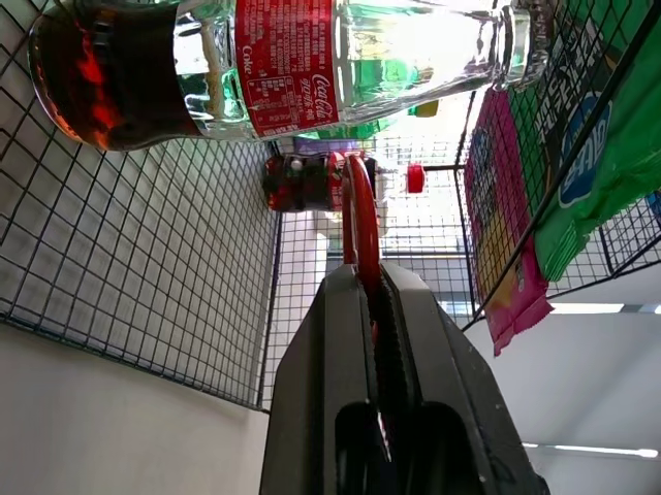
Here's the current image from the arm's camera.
What's the distance to pixel [595, 171] from the camera position?
[1] 16 cm
[2] 8 cm
Answer: [1] 16 cm
Who's farther from the camera here, pixel [102, 237] or pixel [194, 68]?
[1] pixel [102, 237]
[2] pixel [194, 68]
Answer: [1] pixel [102, 237]
Checking: how far is pixel [194, 68] from pixel [338, 355]?
[1] 106 cm
[2] 23 cm
[3] 11 cm
[4] 50 cm
Answer: [3] 11 cm
How distant is pixel [366, 349] from pixel [120, 180]?
[1] 27 cm
[2] 17 cm
Answer: [2] 17 cm
Please report the distance between the lens and pixel [144, 174].
[1] 21 cm
[2] 38 cm
Answer: [1] 21 cm
Depth of pixel [366, 349] from the viewer?
[1] 12 cm
[2] 3 cm
[3] 24 cm
[4] 7 cm
Answer: [4] 7 cm
Is pixel [120, 180] or is pixel [338, 355] the farther one from the camera?
[1] pixel [338, 355]
[2] pixel [120, 180]
Answer: [2] pixel [120, 180]
Distance between pixel [144, 174] and pixel [595, 171] please
[1] 21 cm
[2] 3 cm
[3] 5 cm
[4] 10 cm
Answer: [1] 21 cm
